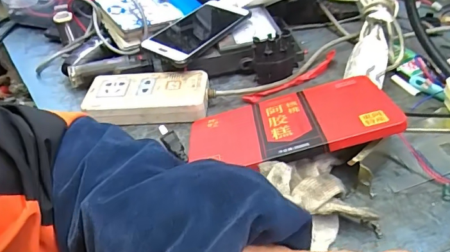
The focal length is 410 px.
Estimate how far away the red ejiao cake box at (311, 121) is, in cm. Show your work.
Edge pixels: (188, 158), (394, 101)
Actual span ≈ 21.3 cm
Span in the image = √((394 − 188)² + (158 − 101)²) = 214 px
Depth = focal length × actual span ÷ span in the image = 410 × 21.3 ÷ 214 = 40.8 cm
